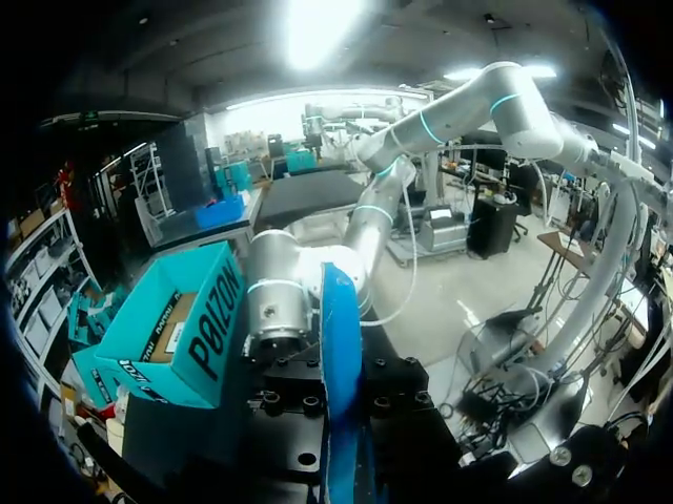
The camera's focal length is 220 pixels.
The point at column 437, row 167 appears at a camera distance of 179.2 cm.
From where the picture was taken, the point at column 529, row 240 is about 207.7 cm away.
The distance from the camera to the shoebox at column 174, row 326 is 43.0 cm.
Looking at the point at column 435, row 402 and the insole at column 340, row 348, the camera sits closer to the insole at column 340, row 348.
